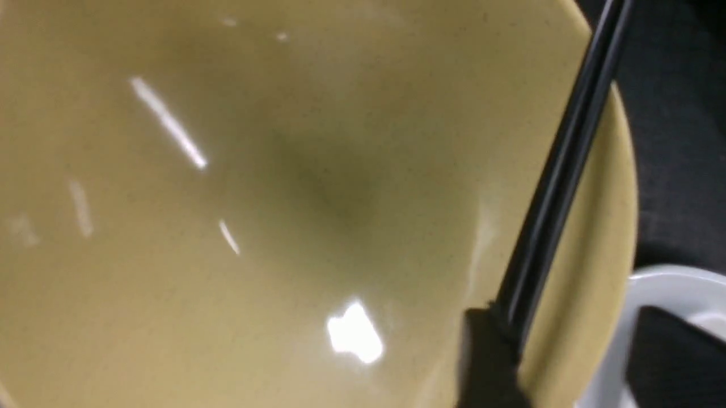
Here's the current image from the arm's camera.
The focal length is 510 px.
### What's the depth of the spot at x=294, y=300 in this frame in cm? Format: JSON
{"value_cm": 23.3}

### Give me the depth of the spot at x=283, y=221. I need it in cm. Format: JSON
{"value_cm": 23.9}

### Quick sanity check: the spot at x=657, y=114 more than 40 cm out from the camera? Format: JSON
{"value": false}

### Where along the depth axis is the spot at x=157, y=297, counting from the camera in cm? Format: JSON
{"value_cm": 22.6}

